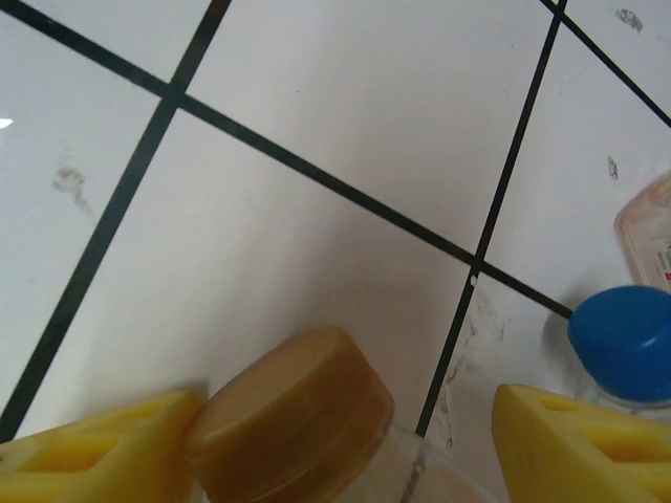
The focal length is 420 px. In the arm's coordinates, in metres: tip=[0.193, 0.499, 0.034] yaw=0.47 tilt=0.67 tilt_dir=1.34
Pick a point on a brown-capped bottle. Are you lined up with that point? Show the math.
Brown-capped bottle: at (288, 413)
Where the gripper would land, going straight down: (344, 408)
Offset right in the picture ≈ -0.020 m
Offset up in the picture ≈ 0.008 m
Picture right, in the arm's axes = (cos(yaw), sin(yaw)) = (cos(0.47), sin(0.47)) = (0.892, 0.453)
Picture up, in the arm's axes = (-sin(yaw), cos(yaw)) = (-0.453, 0.892)
Move = offset right × picture right + offset up × picture up = -0.020 × (0.892, 0.453) + 0.008 × (-0.453, 0.892) = (-0.021, -0.002) m
Goal = tip + move = (0.193, 0.499) + (-0.021, -0.002) = (0.172, 0.497) m
Distance to move = √((-0.021)² + (-0.002)²) = 0.021 m
Lined up (within 0.02 m)? 0.021 ≥ 0.02, so no
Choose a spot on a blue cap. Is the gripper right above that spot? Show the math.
Blue cap: at (626, 341)
Where the gripper would land, going straight down: (344, 408)
Offset right in the picture ≈ 0.078 m
Offset up in the picture ≈ 0.011 m
Picture right, in the arm's axes = (cos(yaw), sin(yaw)) = (cos(0.47), sin(0.47)) = (0.892, 0.453)
Picture up, in the arm's axes = (-sin(yaw), cos(yaw)) = (-0.453, 0.892)
Move = offset right × picture right + offset up × picture up = 0.078 × (0.892, 0.453) + 0.011 × (-0.453, 0.892) = (0.065, 0.045) m
Goal = tip + move = (0.193, 0.499) + (0.065, 0.045) = (0.258, 0.544) m
Distance to move = √(0.065² + 0.045²) = 0.079 m
Lined up (within 0.02 m)? 0.079 ≥ 0.02, so no
